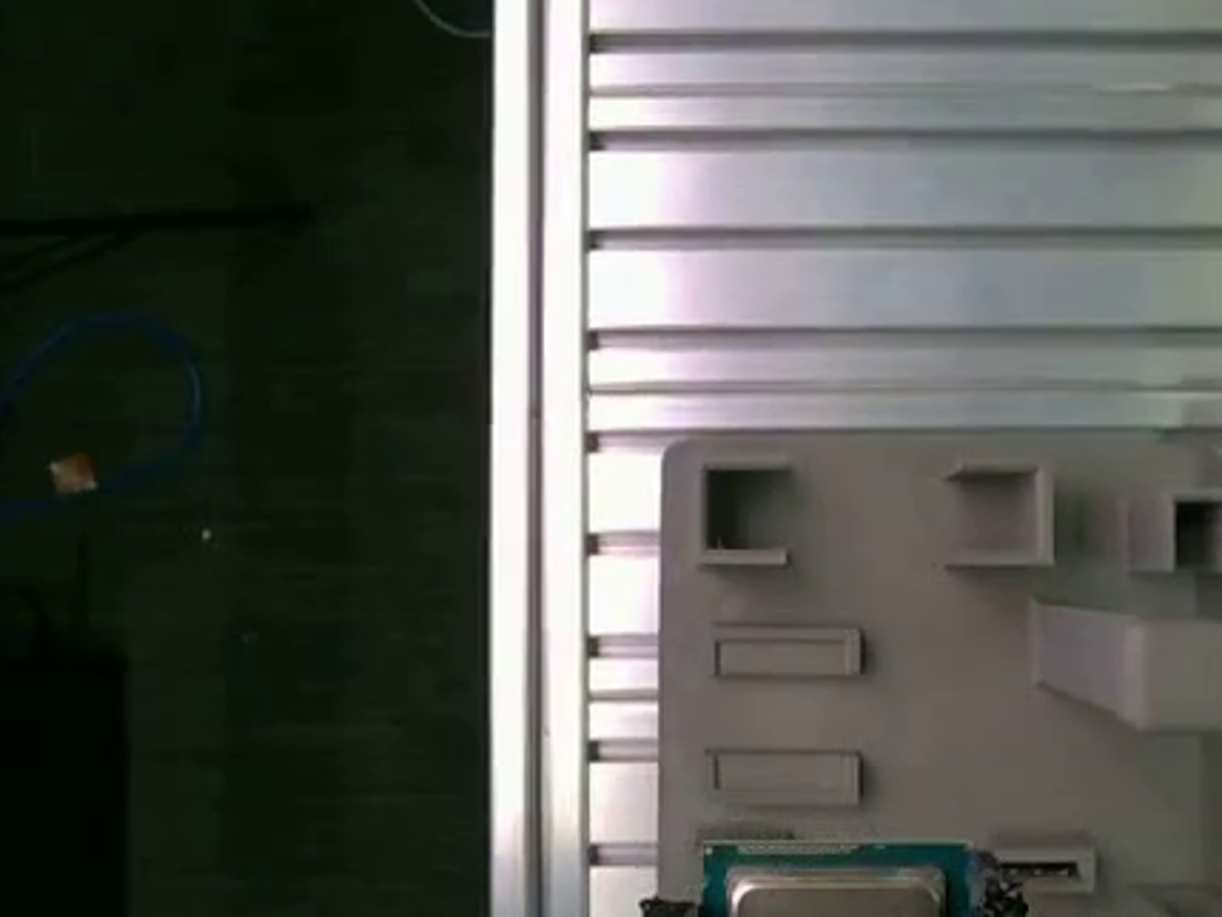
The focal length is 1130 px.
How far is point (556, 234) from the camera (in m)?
0.441
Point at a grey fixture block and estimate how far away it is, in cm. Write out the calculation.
Position in the image: (1160, 676)
Edges: (1126, 722), (1138, 615)
Span in the image = √((1138 - 1126)² + (722 - 615)²) = 108 px
Real span ≈ 2.9 cm
Distance = focal length × real span / span in the image = 1130 × 2.9 / 108 = 30.3 cm
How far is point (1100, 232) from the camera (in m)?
0.446
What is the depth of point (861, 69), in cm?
44.7
